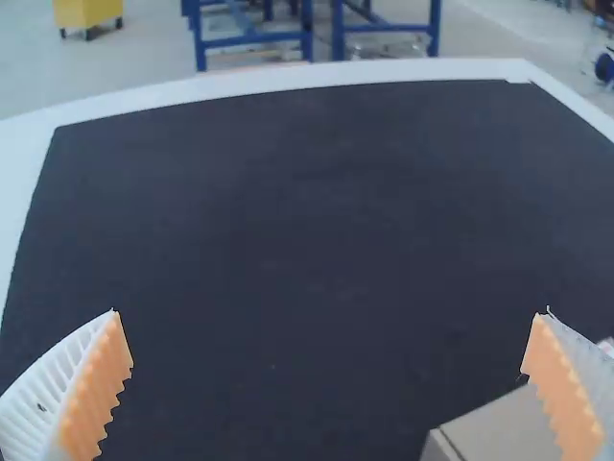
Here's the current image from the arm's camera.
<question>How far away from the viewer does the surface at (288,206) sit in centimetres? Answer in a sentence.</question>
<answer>The distance from the camera to the surface at (288,206) is 63.7 centimeters.</answer>
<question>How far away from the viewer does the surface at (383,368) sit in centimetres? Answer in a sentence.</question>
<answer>The distance from the camera to the surface at (383,368) is 44.8 centimeters.</answer>
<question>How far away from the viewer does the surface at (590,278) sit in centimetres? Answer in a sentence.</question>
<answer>The distance from the camera to the surface at (590,278) is 54.7 centimeters.</answer>
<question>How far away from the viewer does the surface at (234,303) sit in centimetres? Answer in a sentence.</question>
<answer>The distance from the camera to the surface at (234,303) is 50.7 centimeters.</answer>
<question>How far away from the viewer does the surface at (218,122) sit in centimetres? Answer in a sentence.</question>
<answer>The distance from the camera to the surface at (218,122) is 82.1 centimeters.</answer>
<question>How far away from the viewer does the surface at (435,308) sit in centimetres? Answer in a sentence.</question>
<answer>The distance from the camera to the surface at (435,308) is 50.8 centimeters.</answer>
